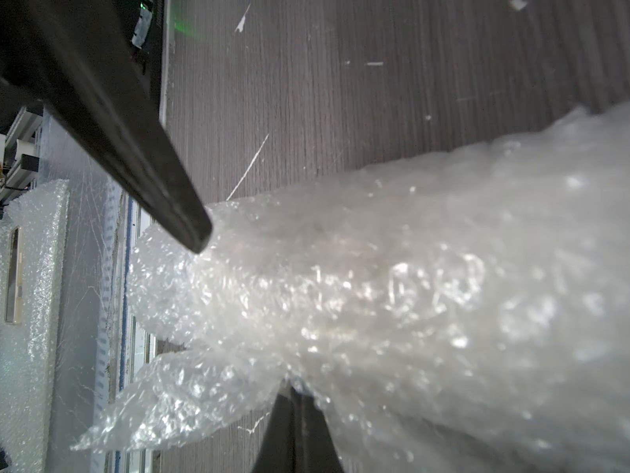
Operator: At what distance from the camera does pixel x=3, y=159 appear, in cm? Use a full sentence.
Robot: The z-distance from the camera to pixel x=3, y=159 is 63.3 cm.
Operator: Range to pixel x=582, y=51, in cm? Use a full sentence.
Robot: Relative to the camera, pixel x=582, y=51 sits at a depth of 9.7 cm.
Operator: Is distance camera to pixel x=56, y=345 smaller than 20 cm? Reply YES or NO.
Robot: NO.
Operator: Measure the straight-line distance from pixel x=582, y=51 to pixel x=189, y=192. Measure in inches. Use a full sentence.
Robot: The real-world distance between pixel x=582, y=51 and pixel x=189, y=192 is approximately 5.4 in.
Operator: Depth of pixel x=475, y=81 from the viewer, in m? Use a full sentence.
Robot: Pixel x=475, y=81 has a depth from the camera of 0.114 m.
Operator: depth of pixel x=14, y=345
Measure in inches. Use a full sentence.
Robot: In camera coordinates, pixel x=14, y=345 has a depth of 16.5 in.
